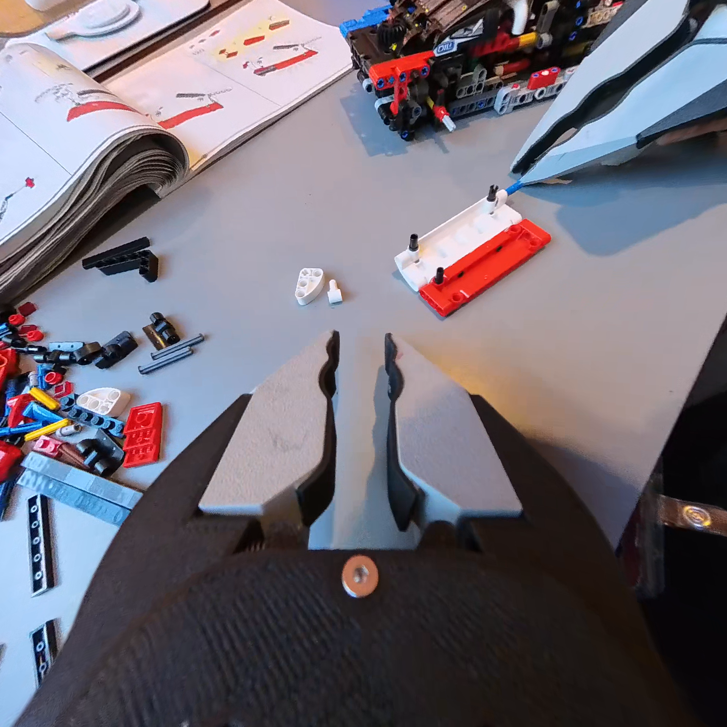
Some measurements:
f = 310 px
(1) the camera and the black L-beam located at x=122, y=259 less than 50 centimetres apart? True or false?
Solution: True
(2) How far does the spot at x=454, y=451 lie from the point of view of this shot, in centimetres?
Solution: 7.6 centimetres
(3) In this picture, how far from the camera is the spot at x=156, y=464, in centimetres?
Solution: 16.3 centimetres
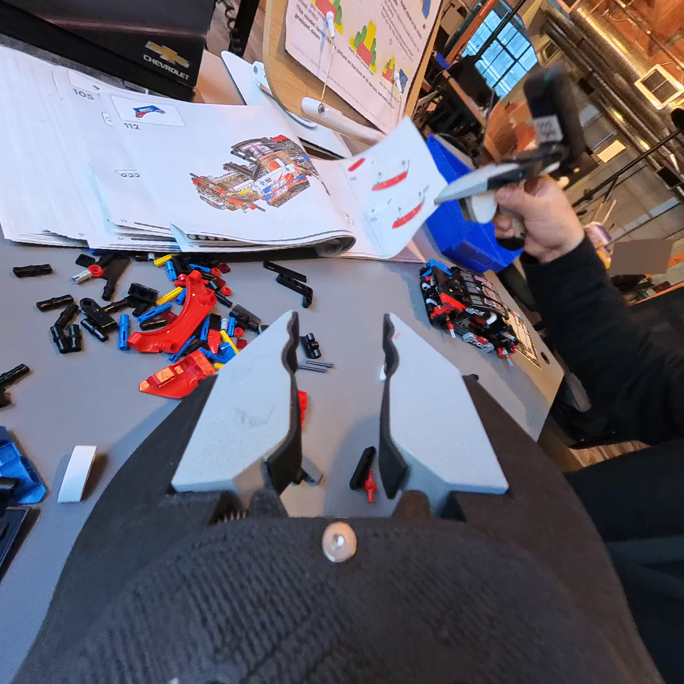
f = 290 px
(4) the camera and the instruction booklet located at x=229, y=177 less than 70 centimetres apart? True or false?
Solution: True
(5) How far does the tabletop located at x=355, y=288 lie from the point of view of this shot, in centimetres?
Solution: 36.4 centimetres
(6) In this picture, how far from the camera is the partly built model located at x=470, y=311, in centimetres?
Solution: 41.3 centimetres
